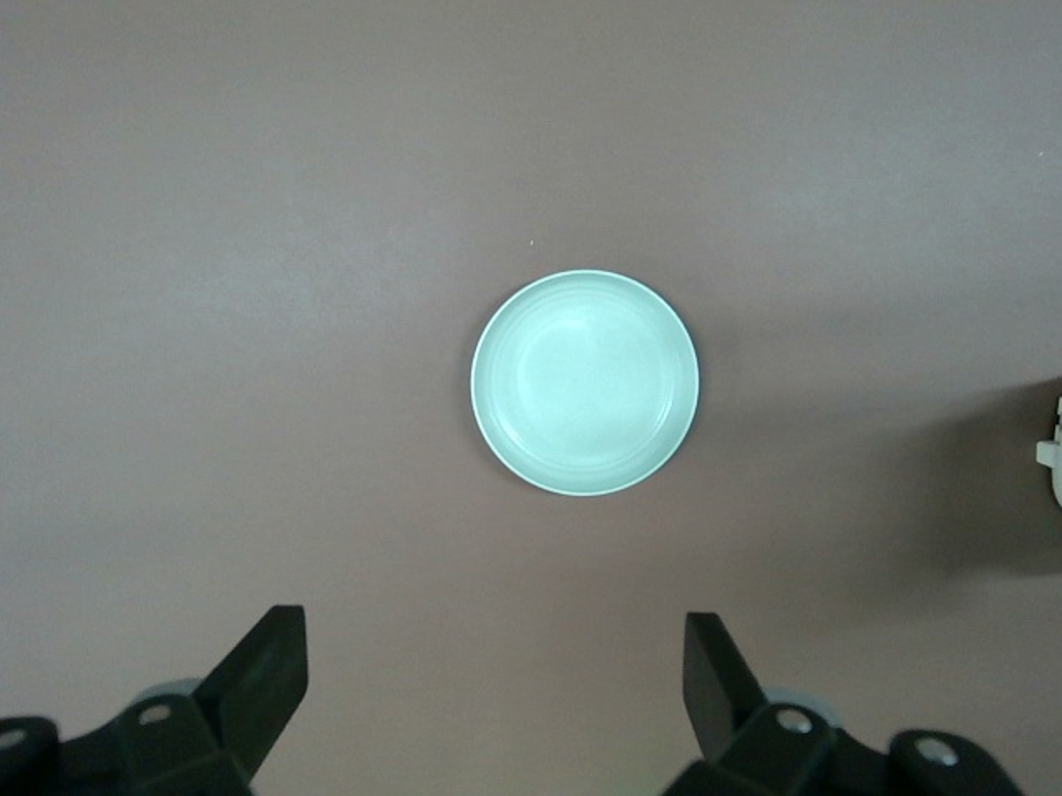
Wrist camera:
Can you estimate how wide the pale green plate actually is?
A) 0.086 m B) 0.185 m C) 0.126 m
B)
